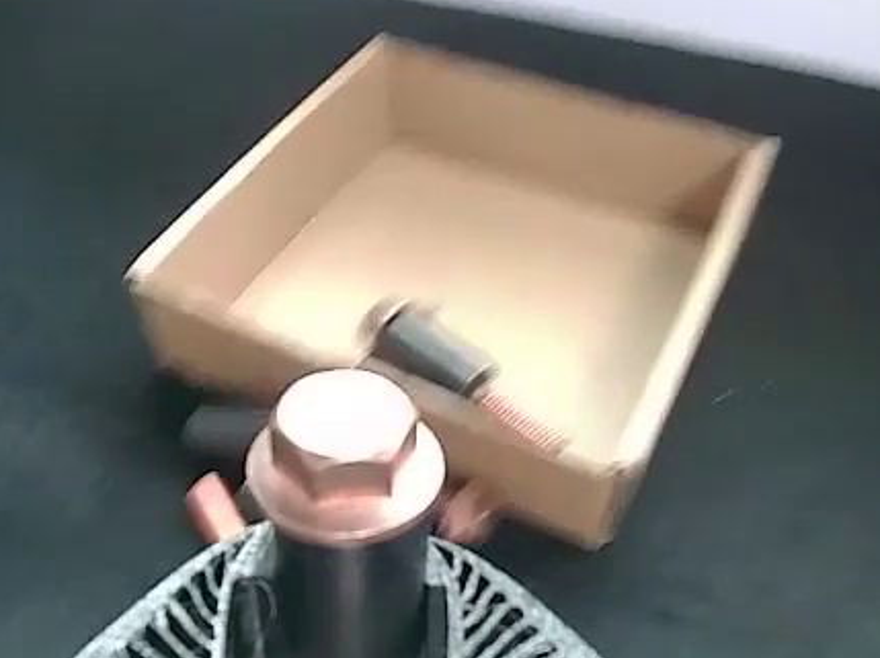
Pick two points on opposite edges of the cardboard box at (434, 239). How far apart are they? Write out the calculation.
Physical span ≈ 16.7 cm
Endpoints: (241, 158), (697, 349)
Span in the image = √((697 − 241)² + (349 − 158)²) = 494 px
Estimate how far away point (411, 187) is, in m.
0.382
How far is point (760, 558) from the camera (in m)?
0.267
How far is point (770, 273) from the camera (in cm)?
34.9
